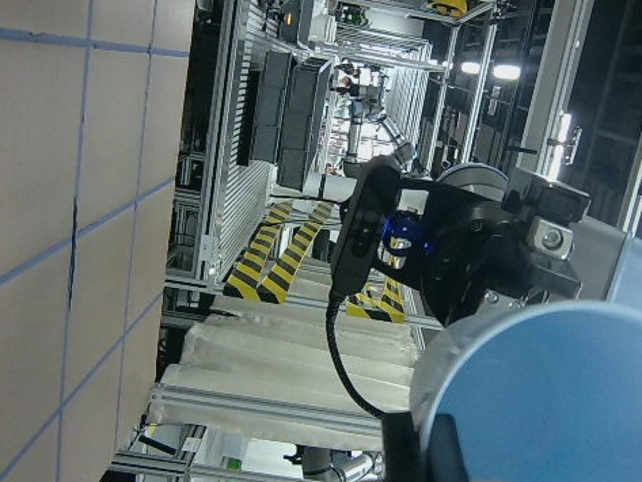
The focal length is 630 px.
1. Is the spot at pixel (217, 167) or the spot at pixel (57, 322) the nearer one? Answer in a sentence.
In the comparison between the spot at pixel (217, 167) and the spot at pixel (57, 322), the closer to the camera is the spot at pixel (57, 322).
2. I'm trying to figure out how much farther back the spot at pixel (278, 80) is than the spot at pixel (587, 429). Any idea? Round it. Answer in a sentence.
Behind the spot at pixel (587, 429), at a greater camera distance, sits the spot at pixel (278, 80), by 1.89 metres.
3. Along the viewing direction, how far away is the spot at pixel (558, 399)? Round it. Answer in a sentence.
Along the camera's viewing axis, the spot at pixel (558, 399) is 0.20 metres out.
